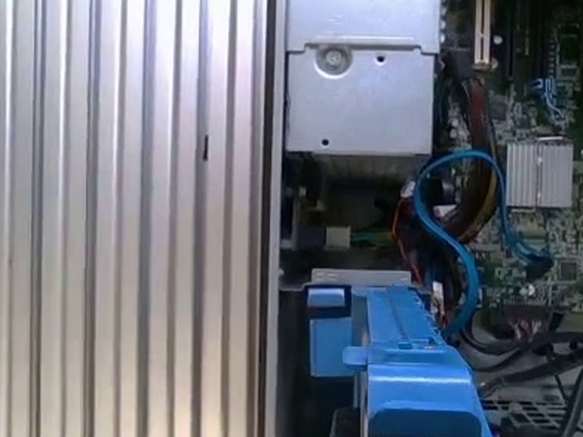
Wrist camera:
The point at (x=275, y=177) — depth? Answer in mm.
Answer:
250
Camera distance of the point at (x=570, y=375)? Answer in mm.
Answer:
380
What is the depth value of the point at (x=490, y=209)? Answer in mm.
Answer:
323
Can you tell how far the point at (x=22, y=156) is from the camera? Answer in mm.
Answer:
445
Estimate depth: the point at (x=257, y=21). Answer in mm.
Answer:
434
